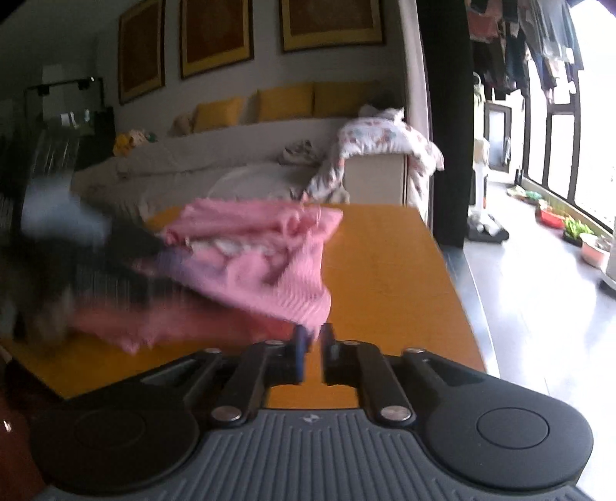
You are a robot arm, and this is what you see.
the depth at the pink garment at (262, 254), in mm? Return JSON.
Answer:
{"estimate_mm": 341}
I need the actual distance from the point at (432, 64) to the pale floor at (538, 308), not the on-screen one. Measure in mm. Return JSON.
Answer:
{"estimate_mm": 1281}
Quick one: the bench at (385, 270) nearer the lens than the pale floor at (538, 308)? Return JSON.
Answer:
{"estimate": true}
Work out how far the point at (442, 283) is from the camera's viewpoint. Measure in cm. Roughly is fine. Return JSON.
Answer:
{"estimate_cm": 30}
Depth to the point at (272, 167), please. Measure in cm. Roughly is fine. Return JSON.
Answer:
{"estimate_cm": 145}
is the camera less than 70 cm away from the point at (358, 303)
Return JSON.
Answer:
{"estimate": true}
